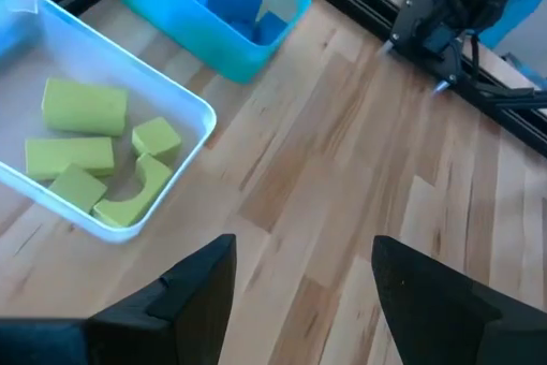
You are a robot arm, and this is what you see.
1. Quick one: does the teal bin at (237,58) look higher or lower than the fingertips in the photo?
higher
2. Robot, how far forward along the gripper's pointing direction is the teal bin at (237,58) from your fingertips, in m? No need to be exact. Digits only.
0.29
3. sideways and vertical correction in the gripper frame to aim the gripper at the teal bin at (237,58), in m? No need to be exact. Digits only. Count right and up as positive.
[-0.05, 0.06]
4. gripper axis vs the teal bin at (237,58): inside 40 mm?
no
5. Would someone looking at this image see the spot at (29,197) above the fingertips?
yes
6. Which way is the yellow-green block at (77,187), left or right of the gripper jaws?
left
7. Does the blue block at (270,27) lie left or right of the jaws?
left
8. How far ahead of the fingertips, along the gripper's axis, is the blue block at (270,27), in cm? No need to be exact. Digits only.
35
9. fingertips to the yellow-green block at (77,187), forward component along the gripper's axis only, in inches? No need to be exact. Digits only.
5
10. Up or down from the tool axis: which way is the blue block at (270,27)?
up
